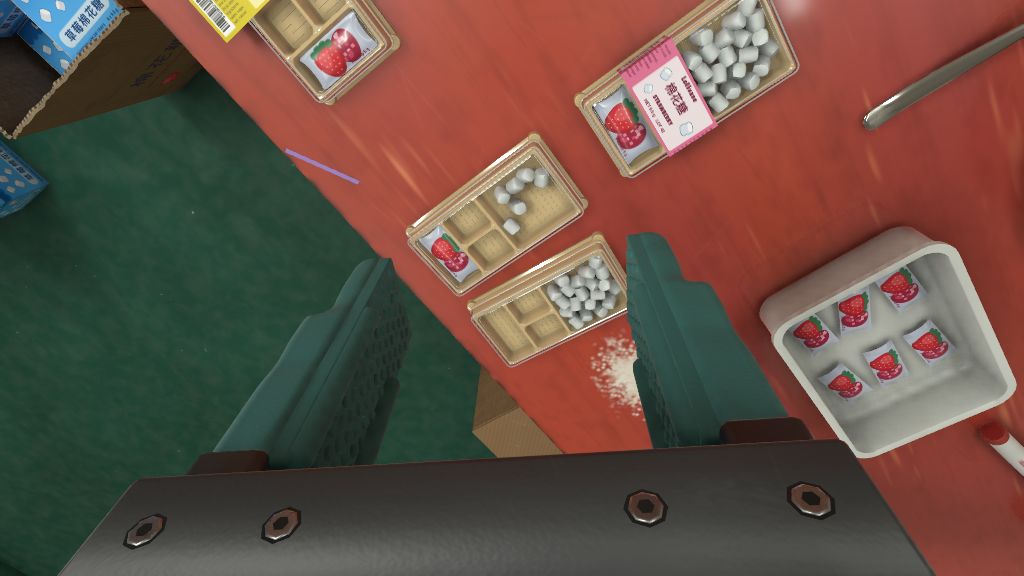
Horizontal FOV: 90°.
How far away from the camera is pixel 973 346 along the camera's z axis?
386 millimetres

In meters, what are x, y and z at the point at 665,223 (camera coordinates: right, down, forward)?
(0.108, -0.045, 0.361)

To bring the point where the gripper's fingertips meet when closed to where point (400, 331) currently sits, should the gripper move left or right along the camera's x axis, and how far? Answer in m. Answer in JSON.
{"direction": "left", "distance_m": 0.033}

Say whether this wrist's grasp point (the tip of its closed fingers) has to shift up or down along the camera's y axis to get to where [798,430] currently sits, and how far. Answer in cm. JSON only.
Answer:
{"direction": "down", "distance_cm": 2.1}

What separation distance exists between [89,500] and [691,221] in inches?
86.95

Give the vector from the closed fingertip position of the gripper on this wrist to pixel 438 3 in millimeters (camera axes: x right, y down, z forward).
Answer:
(-43, -164, 143)

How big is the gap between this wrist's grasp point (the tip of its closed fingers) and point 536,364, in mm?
283

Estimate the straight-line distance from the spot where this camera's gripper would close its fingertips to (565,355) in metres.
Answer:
0.278

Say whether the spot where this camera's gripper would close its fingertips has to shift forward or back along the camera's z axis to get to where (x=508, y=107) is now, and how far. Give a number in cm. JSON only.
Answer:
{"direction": "forward", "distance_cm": 17.1}

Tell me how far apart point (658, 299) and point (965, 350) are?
0.435m

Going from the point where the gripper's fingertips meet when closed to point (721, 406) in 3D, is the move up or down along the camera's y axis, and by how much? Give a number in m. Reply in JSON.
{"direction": "down", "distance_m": 0.019}

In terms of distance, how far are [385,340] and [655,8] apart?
26.1 cm

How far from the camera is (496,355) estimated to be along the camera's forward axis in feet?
1.393

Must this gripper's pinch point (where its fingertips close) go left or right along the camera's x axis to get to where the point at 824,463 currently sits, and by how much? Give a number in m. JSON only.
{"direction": "right", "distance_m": 0.036}

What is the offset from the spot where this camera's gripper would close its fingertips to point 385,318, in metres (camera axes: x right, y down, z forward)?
(-0.034, 0.008, -0.015)

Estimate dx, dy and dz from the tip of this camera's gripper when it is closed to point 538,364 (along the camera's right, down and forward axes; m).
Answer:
(0.022, 0.064, 0.274)

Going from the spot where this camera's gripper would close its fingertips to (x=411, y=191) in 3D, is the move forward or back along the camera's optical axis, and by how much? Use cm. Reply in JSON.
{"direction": "forward", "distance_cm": 20.1}

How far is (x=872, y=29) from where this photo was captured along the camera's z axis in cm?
29.6

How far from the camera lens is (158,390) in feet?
4.824

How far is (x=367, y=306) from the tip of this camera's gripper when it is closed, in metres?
0.045
